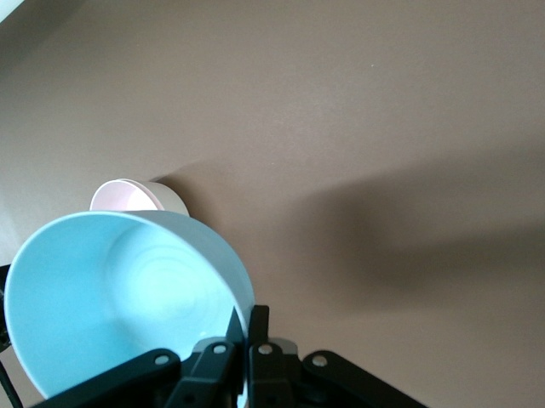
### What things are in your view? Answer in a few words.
Two cup-like containers, a black gripper, a plain surface

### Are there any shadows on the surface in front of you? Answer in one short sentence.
Yes, soft dark shadows fall across the surface.

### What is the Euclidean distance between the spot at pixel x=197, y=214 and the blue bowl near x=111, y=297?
18.8 cm

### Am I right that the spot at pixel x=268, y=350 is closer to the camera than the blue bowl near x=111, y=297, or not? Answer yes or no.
Yes

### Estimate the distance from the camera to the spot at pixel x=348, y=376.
10.1 cm

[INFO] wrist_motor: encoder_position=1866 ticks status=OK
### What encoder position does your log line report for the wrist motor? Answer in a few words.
1866 ticks

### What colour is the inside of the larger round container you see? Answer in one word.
Blue

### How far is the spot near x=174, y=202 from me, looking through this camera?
35.5 cm

